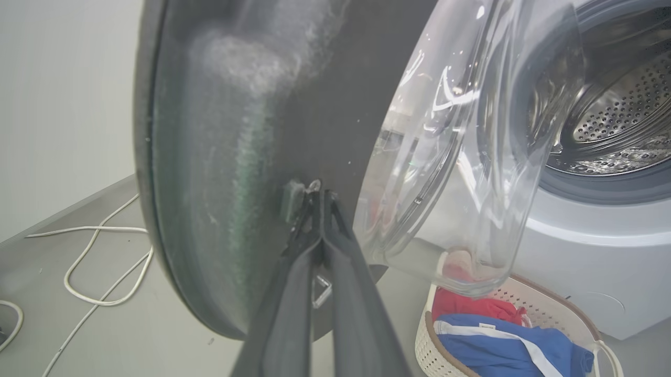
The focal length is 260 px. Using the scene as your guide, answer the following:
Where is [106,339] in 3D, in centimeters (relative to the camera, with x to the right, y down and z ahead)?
(-47.2, 33.0, 50.7)

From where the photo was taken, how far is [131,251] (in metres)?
0.68

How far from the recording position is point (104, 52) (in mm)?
660

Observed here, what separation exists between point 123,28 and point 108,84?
16.1 cm

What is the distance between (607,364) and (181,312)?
0.81m

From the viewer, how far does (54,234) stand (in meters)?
0.71

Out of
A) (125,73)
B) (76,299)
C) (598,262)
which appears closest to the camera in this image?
(598,262)

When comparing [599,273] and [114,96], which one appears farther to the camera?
[114,96]

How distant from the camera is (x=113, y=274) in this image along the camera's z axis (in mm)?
626

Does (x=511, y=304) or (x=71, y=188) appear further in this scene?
(x=71, y=188)

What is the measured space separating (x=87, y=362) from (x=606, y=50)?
1.04m

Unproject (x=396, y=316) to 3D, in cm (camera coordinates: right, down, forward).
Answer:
(14.0, 29.9, 56.0)

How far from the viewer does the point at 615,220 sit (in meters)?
0.43

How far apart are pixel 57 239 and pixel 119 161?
0.28 meters

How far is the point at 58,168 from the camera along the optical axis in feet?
2.22

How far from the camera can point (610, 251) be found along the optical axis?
447 millimetres

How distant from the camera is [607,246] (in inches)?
17.55

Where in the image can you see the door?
[220, 157]
